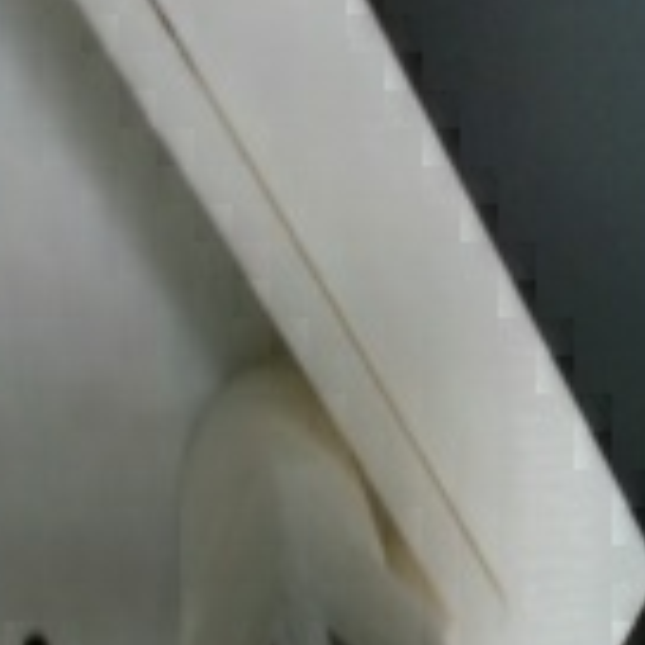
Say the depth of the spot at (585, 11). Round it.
It's about 14 centimeters away.
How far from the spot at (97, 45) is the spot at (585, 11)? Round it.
Around 9 centimeters.
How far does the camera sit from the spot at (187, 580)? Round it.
Depth: 12 centimeters.
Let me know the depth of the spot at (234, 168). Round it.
Maybe 10 centimeters.
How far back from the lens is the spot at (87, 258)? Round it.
I'd say 12 centimeters.
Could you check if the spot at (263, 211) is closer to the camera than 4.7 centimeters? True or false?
false
